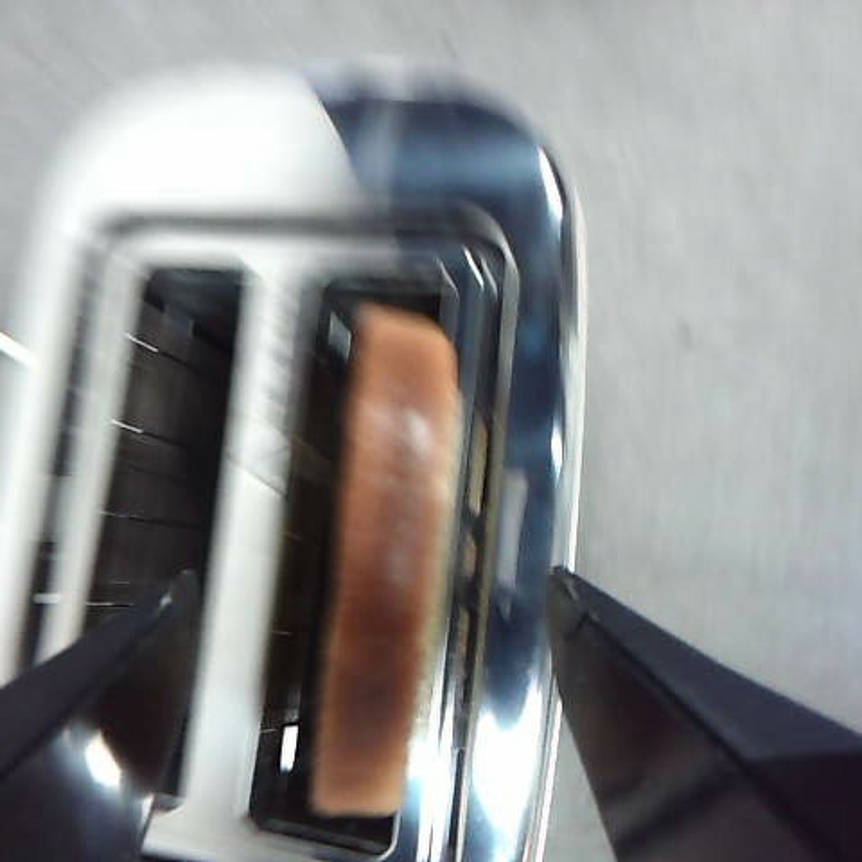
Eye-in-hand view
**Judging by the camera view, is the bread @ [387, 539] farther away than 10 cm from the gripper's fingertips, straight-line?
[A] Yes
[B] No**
[B] No

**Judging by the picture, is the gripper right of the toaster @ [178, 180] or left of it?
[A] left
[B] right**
[B] right

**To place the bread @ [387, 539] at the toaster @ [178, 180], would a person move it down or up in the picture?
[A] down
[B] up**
[B] up

